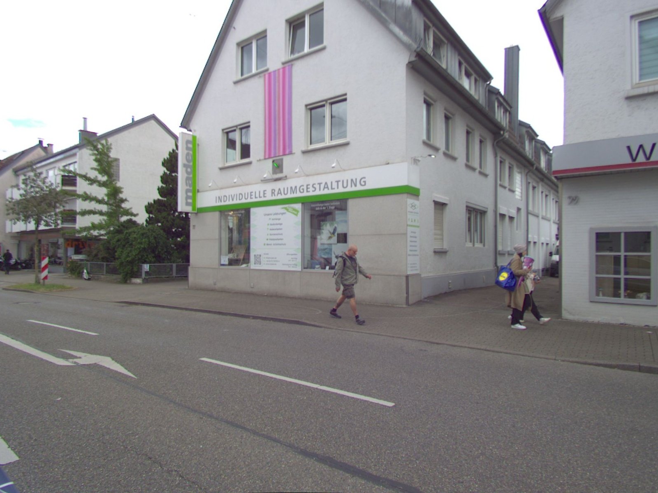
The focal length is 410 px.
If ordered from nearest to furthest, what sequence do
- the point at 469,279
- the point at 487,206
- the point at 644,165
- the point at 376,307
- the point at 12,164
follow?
1. the point at 644,165
2. the point at 376,307
3. the point at 469,279
4. the point at 487,206
5. the point at 12,164

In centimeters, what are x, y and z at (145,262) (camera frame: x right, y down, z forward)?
(-909, 76, 1971)

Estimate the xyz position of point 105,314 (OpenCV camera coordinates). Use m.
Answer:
(-5.99, 1.77, 10.57)

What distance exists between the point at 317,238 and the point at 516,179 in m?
13.0

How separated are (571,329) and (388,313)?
3.69m

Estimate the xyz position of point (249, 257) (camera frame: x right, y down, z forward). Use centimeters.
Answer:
(-323, 45, 1637)

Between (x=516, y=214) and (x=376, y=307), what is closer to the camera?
(x=376, y=307)

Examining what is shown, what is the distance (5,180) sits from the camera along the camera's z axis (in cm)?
3670

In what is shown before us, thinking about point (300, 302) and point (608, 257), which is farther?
point (300, 302)

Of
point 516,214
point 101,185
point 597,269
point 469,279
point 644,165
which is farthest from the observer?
point 101,185

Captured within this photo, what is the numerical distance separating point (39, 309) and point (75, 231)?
2143 cm

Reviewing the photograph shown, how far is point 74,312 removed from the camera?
1073 cm

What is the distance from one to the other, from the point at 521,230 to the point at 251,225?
612 inches

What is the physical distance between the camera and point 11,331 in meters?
7.69

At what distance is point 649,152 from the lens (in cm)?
801

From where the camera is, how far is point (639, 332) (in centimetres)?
784

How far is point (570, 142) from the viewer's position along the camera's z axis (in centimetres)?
916

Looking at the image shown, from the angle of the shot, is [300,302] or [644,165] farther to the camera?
[300,302]

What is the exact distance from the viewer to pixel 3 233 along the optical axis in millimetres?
36532

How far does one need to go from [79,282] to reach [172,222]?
633cm

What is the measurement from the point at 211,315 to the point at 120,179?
1016 inches

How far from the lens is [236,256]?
15.9 m

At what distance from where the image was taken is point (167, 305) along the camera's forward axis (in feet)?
39.7
